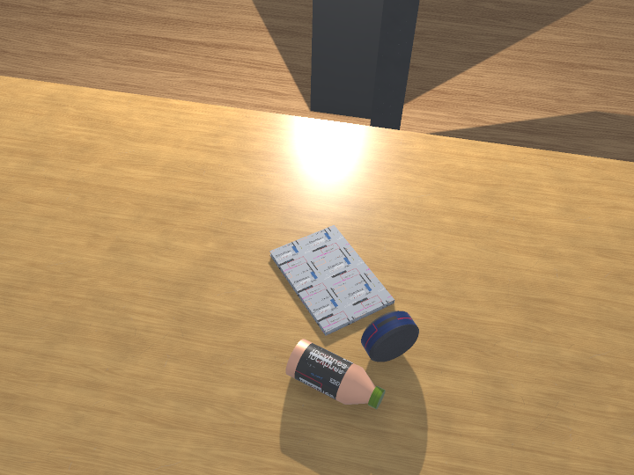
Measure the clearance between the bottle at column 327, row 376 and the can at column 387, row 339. about 0.9 inches
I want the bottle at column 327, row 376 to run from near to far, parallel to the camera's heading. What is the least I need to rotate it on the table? about 62°
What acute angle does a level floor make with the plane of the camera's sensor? about 42°
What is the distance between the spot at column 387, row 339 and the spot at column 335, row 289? about 6.5 inches
